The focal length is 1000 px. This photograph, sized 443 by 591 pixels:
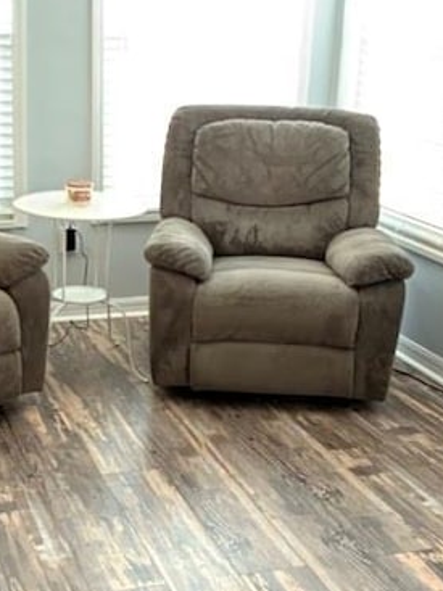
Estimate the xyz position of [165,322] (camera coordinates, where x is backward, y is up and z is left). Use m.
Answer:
(-3.76, -0.10, 0.21)

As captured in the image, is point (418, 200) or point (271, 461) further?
point (418, 200)

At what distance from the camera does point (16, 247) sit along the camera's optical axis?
3549mm

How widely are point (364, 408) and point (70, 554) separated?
1.53 meters

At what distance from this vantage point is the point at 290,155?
4216 mm

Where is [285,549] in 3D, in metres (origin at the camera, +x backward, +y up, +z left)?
(-2.86, -0.72, -0.18)

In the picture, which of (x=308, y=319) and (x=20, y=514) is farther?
(x=308, y=319)

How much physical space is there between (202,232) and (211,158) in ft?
1.05

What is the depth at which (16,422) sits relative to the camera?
11.8 ft

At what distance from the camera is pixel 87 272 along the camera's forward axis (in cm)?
473

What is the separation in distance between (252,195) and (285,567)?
185 cm

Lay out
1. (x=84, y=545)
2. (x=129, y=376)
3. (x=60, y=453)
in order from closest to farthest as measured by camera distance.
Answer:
(x=84, y=545) → (x=60, y=453) → (x=129, y=376)

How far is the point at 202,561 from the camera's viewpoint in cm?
277

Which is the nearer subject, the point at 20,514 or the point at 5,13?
the point at 20,514

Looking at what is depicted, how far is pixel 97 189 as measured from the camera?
4640mm

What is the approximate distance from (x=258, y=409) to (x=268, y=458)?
42 centimetres

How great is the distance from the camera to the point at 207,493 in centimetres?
315

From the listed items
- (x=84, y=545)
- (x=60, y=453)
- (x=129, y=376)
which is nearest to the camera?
(x=84, y=545)

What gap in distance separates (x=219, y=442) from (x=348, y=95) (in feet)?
6.78

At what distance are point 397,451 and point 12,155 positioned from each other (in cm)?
215

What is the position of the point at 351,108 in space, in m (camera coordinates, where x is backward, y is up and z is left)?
(-4.84, 0.89, -0.62)

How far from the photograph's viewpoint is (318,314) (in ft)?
12.2

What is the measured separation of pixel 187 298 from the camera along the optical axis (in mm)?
3726
